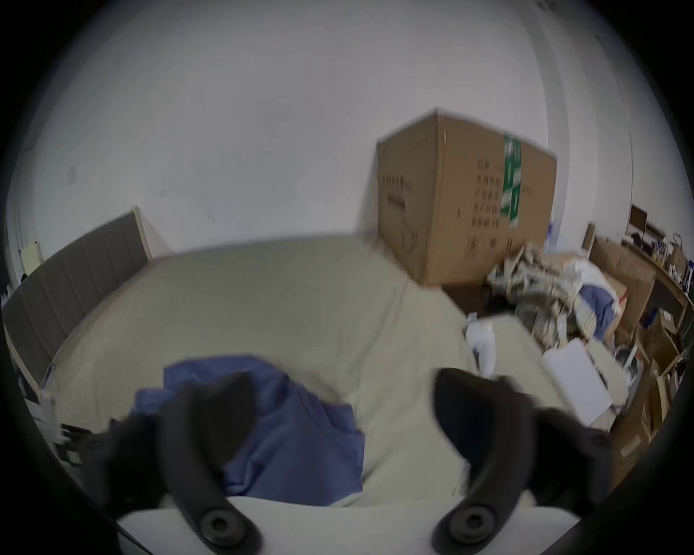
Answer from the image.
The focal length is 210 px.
Compute the depth of the surface at [265, 137] in camera coordinates.
800 mm

What's the 3D distance the surface at [211, 134] to the surface at [247, 223]?
547 mm

The surface at [203, 163] is how far from the surface at [265, 137]?
374 mm

Estimate how far the surface at [222, 133] lies from the surface at [349, 269] in the physical scene.
959 mm

What is the depth value of the surface at [211, 134]?
735 mm

